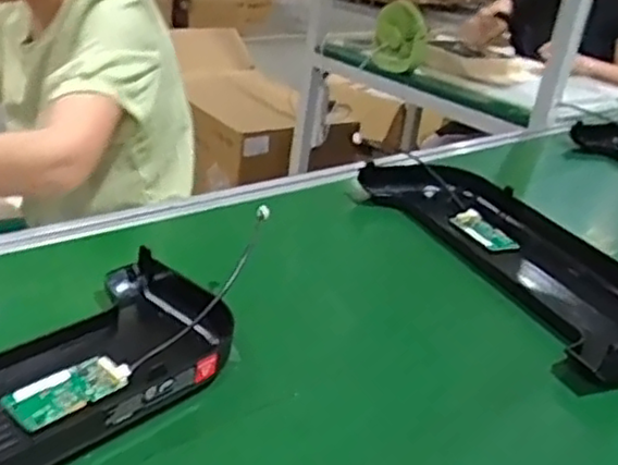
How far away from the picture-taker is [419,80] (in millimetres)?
1869

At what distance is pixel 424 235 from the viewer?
102.7 centimetres

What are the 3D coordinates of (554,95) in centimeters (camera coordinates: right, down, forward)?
(52.5, -29.5, 161.4)

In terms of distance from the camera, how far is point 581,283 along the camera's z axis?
36.75 inches

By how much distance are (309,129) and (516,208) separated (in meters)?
1.31

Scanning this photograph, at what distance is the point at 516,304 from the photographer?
0.88m

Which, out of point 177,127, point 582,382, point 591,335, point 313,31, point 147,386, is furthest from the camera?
point 313,31

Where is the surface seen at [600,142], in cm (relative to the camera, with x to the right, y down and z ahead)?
(55.7, -17.4, 145.1)

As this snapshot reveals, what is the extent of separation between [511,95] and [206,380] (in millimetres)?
1450

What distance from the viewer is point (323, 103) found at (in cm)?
223.4

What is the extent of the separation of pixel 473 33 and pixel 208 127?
0.90 meters

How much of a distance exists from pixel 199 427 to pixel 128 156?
1.845 feet

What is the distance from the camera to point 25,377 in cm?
61.7

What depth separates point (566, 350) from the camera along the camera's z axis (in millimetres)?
774

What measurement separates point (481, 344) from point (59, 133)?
1.774ft

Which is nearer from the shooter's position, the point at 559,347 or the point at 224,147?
the point at 559,347

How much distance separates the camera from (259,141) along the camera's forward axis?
2.32 metres

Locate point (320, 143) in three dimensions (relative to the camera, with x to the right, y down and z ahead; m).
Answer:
(0.035, -0.282, 2.323)

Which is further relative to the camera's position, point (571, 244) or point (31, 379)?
point (571, 244)

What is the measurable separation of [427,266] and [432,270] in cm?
1.0

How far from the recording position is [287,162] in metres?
2.33

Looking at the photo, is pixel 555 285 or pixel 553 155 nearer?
pixel 555 285

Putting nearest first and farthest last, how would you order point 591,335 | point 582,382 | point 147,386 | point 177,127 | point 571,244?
point 147,386 → point 582,382 → point 591,335 → point 571,244 → point 177,127
